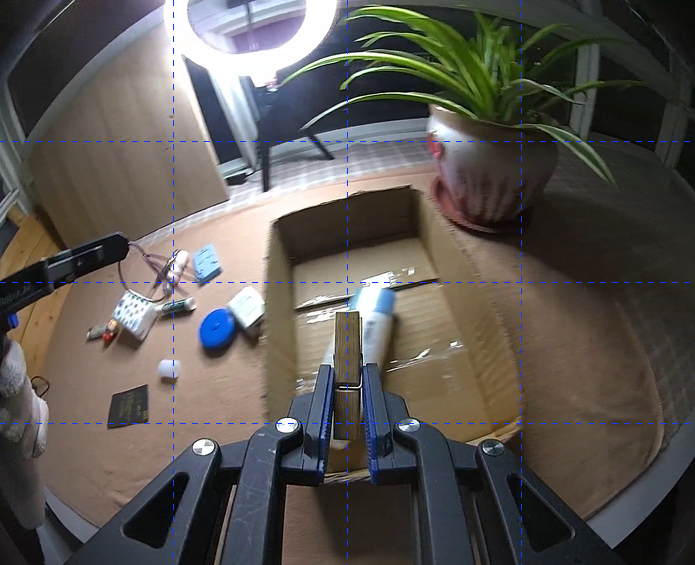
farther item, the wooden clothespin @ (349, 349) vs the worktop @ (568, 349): The worktop.
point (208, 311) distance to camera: 31.5 cm.
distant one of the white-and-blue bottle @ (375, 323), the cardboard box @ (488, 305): The white-and-blue bottle.
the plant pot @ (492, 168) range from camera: 22.8 cm.
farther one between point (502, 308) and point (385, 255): Point (385, 255).
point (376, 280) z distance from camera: 28.9 cm.
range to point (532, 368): 20.4 cm.
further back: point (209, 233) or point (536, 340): Point (209, 233).
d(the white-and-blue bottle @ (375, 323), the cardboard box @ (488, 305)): 9.4 cm.
